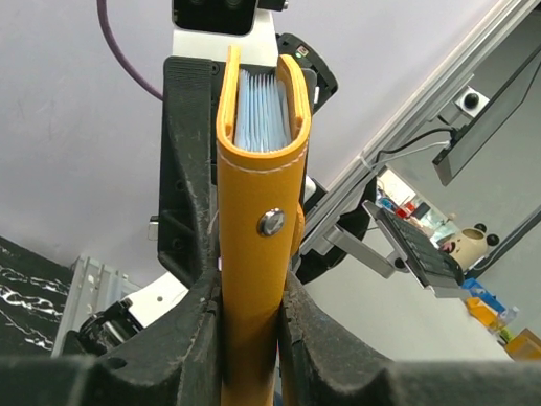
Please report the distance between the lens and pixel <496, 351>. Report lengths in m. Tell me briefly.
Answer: Pixel <496, 351> sits about 2.328 m away.
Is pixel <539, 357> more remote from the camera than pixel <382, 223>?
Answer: yes
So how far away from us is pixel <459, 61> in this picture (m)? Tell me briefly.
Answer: The camera is 0.745 m from pixel <459, 61>.
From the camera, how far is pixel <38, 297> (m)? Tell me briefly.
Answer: That's 0.660 m.
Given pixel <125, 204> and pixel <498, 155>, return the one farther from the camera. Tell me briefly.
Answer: Looks like pixel <498, 155>.
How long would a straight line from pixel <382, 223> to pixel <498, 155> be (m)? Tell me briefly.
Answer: That's roughly 2.915 m.
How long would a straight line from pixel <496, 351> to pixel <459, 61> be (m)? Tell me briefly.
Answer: It comes to 2.060 m.
